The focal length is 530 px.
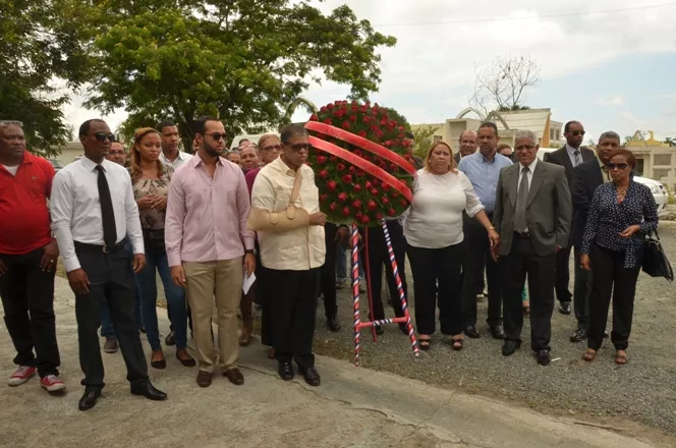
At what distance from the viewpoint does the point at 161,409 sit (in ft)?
12.1

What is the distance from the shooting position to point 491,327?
17.5 feet

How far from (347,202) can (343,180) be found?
194mm

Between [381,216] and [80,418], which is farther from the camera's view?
[381,216]

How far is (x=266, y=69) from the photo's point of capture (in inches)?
790

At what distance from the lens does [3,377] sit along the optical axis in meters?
4.32

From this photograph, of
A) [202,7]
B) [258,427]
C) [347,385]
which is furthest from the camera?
[202,7]

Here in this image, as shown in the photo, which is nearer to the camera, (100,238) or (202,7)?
(100,238)

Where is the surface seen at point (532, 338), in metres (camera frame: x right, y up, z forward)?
(1.74, -1.02, 4.69)

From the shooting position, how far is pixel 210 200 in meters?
4.01

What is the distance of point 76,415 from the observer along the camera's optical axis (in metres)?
3.63

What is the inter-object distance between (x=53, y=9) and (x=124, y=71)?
2734 mm

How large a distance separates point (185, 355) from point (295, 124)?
223 centimetres

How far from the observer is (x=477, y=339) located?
5199 millimetres

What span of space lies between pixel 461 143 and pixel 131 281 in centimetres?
407

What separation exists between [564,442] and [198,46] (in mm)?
17171

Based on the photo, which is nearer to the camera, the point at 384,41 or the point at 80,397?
the point at 80,397

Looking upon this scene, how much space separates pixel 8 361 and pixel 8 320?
0.77 metres

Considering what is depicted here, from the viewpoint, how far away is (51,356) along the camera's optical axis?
4.07 m

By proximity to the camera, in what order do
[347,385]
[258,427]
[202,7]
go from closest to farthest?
[258,427] → [347,385] → [202,7]

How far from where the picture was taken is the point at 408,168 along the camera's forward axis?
4.68m

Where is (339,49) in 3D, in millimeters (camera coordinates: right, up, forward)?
(64, 7345, 22141)

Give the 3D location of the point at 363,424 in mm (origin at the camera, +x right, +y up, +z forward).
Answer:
(171, -1314, 3457)
